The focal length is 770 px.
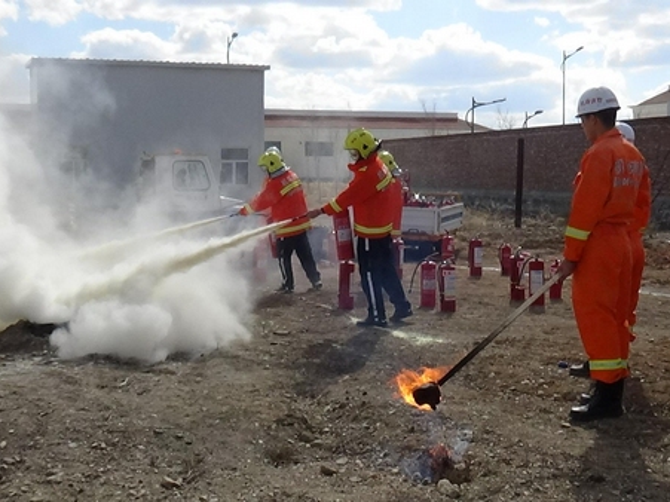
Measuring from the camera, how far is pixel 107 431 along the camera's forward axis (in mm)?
4603

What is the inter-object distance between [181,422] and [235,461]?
1.89 feet

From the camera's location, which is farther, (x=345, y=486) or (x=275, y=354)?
(x=275, y=354)

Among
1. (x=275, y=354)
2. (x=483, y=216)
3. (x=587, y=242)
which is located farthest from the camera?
(x=483, y=216)

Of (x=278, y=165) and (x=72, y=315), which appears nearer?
(x=72, y=315)

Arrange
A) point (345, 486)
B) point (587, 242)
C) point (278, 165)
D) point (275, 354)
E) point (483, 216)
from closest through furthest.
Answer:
point (345, 486)
point (587, 242)
point (275, 354)
point (278, 165)
point (483, 216)

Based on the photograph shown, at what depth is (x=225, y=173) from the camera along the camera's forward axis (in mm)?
24896

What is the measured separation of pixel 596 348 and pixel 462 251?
10.8m

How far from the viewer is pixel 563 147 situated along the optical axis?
71.6 ft

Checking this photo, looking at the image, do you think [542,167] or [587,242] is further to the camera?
[542,167]

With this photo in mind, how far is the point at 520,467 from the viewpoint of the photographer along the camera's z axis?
14.2 ft

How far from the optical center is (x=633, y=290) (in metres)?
5.94

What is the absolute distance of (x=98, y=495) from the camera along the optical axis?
3935 mm

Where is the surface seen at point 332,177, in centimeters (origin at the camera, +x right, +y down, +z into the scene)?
(-17, -413, 4360)

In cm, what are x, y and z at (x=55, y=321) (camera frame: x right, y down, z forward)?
(-243, 61, 665)

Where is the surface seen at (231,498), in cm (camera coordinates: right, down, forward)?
(-54, 129, 401)

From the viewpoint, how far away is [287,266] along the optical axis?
33.8 ft

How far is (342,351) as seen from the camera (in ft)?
22.2

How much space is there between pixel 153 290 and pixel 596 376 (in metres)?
4.01

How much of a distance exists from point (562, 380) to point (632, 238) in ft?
3.83

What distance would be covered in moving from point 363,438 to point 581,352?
2.63 m

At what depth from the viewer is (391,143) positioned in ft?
106

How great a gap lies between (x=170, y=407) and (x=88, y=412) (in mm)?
528
